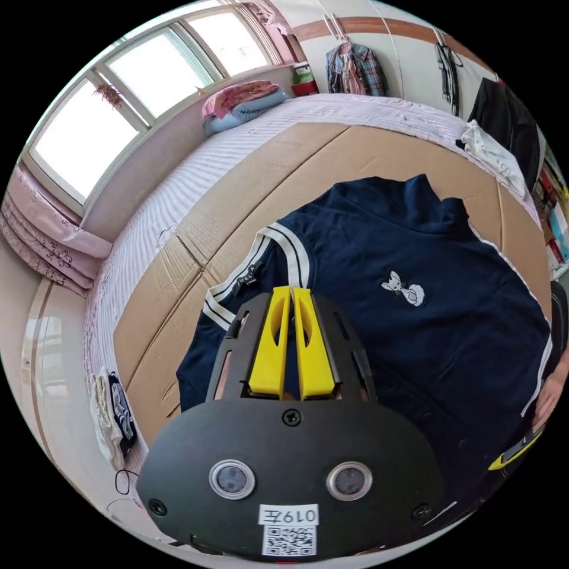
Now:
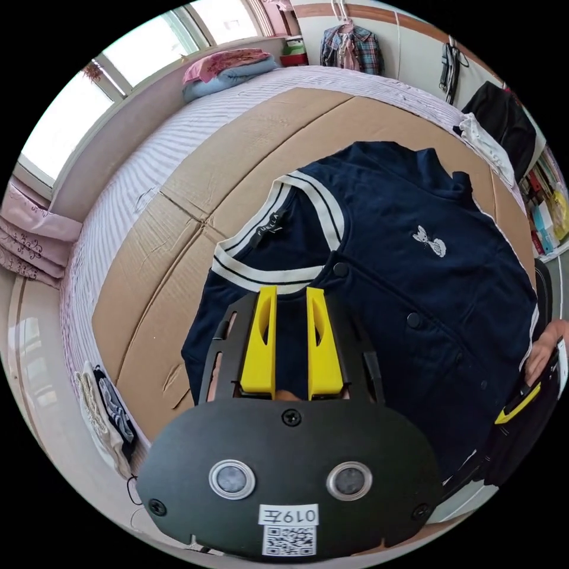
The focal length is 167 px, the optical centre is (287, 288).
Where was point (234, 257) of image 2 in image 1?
[219, 303]
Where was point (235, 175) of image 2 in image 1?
[231, 225]
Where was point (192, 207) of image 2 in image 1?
[197, 251]
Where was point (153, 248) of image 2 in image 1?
[166, 283]
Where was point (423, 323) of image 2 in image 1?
[380, 379]
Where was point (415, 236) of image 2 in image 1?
[385, 284]
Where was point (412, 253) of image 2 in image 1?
[377, 305]
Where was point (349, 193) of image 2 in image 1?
[321, 243]
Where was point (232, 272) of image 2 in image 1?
[217, 315]
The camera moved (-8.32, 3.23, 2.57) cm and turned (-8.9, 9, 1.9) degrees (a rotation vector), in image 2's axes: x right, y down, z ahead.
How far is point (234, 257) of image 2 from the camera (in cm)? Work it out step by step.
In image 1: (219, 303)
Lens distortion: small
With the camera's turn undone = (219, 303) rotated by (8.9, -9, -1.9) degrees = (186, 280)
Parallax in x = 186 − 234 = -48 px
Pixels from centre = 186 − 287 = -101 px
Depth = (focal length × move right − pixels from centre × move ahead) ÷ parallax = (167 × (-8.32) − (-101) × 2.57) ÷ (-48) = (-1389.44 − (-259.57)) ÷ (-48) = -1129.87 ÷ (-48) = 23.5 cm
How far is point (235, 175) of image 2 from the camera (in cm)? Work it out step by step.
In image 1: (231, 225)
Lens distortion: too large to triangulate
Depth ≈ 28.0 cm
